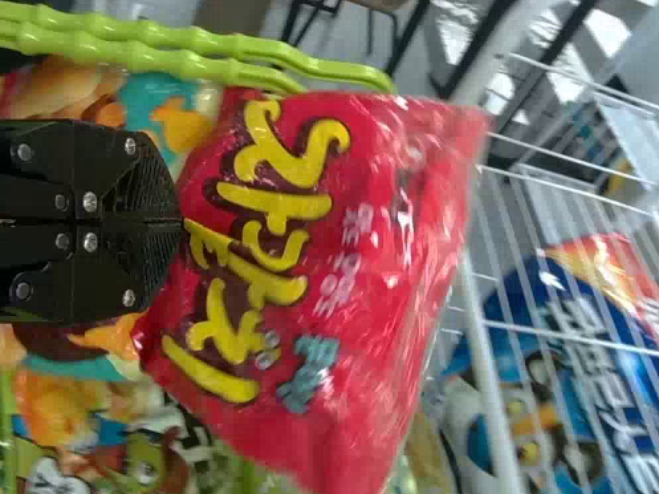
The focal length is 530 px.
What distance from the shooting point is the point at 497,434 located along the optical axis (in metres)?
0.29

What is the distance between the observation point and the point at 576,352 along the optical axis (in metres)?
0.44

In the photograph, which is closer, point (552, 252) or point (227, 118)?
point (227, 118)

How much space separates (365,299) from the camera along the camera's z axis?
18.5 centimetres

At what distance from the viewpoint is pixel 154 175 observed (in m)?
0.17

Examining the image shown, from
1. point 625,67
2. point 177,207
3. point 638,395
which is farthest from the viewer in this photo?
point 625,67

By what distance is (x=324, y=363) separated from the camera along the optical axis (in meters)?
0.18

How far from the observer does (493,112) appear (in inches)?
96.95

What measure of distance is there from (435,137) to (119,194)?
0.13 metres

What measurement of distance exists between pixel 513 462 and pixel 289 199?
0.646ft

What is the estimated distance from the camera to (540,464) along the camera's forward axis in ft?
1.41

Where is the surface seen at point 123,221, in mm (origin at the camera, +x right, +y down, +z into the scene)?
(-58, -7, 150)

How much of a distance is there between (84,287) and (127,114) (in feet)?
0.34

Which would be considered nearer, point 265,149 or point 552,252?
point 265,149

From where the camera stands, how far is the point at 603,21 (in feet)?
13.02

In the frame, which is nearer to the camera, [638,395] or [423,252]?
[423,252]

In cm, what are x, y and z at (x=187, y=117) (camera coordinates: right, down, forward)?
(-5.9, -5.4, 21.7)

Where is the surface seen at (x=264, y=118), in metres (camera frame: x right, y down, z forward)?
(-0.026, -0.051, 0.207)

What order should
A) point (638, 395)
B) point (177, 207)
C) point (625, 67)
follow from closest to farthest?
point (177, 207)
point (638, 395)
point (625, 67)

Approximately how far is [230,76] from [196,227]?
0.222 ft

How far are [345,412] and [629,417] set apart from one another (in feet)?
1.07

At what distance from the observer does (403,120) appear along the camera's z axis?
8.23 inches

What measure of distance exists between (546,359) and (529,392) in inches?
1.30
